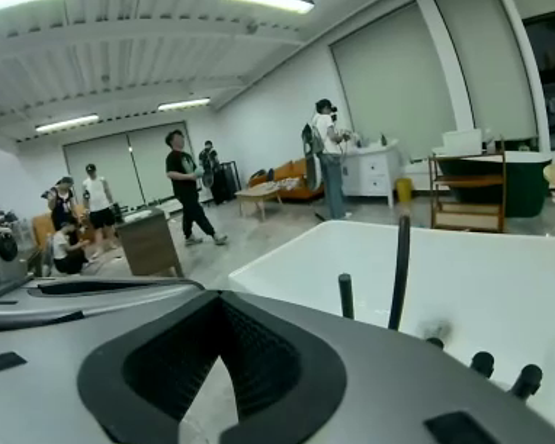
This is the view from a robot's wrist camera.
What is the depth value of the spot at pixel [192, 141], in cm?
About 507.5 cm from the camera.
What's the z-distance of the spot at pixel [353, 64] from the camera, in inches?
Roughly 114.2 in from the viewpoint.
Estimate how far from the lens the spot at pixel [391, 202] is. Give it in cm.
Approximately 287.2 cm.
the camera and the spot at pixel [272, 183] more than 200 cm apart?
yes
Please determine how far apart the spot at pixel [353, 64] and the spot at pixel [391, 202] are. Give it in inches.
Looks like 84.7 in.
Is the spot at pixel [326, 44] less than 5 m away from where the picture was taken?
yes
